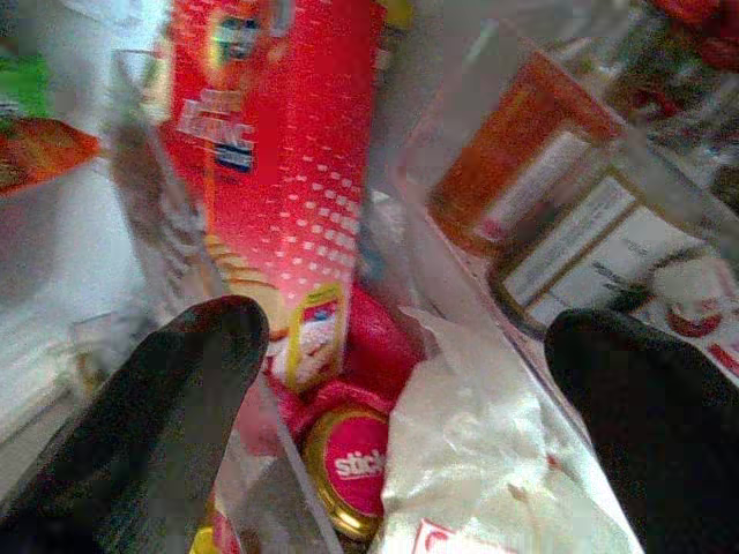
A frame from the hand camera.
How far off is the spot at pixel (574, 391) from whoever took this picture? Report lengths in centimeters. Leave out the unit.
9.5
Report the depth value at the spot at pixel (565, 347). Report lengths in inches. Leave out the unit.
3.8
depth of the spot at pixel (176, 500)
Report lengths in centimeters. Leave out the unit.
6.4
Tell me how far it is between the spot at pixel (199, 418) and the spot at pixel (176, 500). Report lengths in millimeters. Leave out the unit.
12
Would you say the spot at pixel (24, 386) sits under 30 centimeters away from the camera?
No
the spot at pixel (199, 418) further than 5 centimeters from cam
Yes
